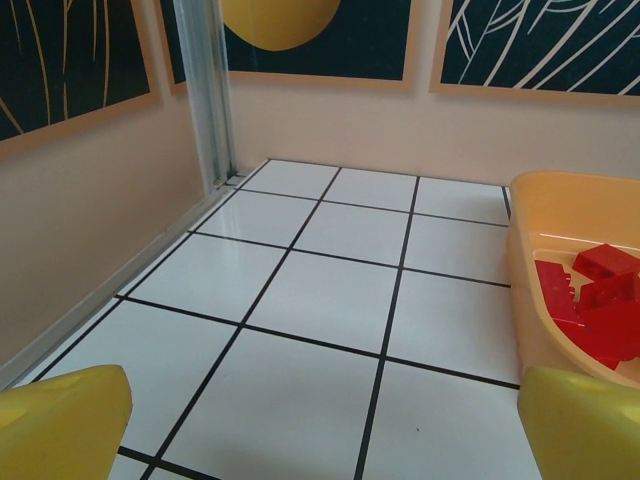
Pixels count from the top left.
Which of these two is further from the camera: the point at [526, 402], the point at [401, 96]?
the point at [401, 96]
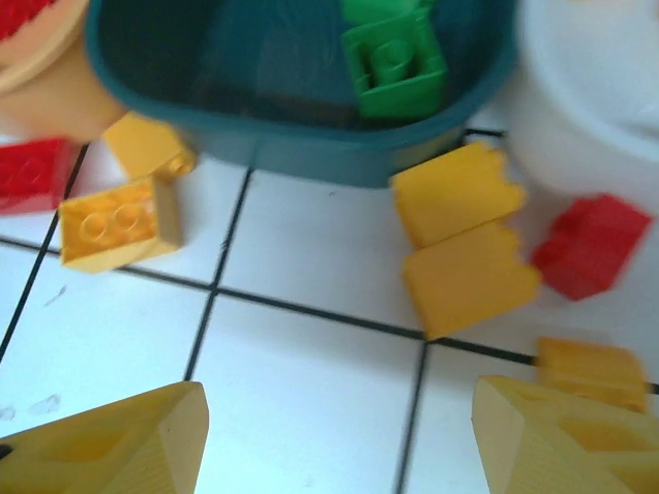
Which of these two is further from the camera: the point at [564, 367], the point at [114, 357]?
the point at [114, 357]
